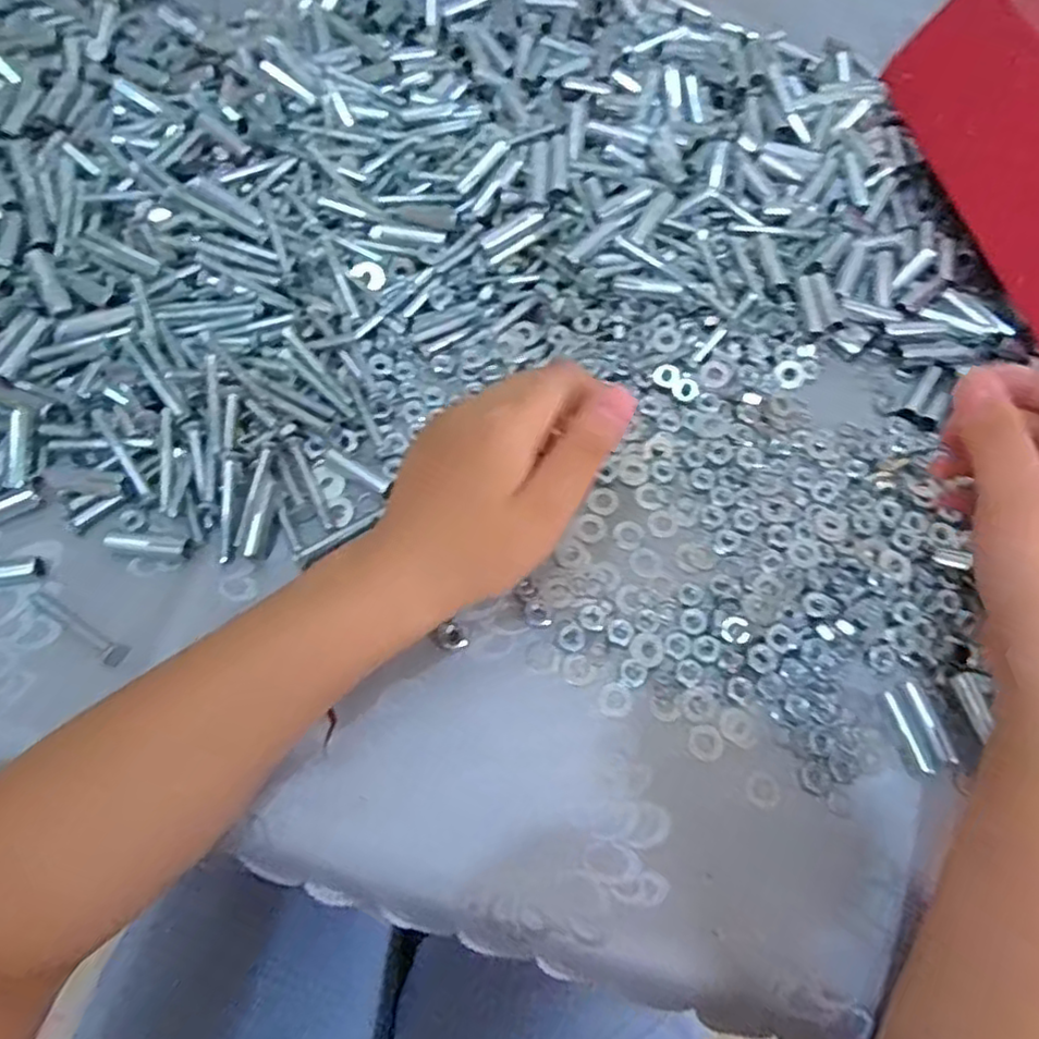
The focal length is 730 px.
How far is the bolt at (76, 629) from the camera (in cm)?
33.8
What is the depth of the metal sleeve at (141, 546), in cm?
35.7
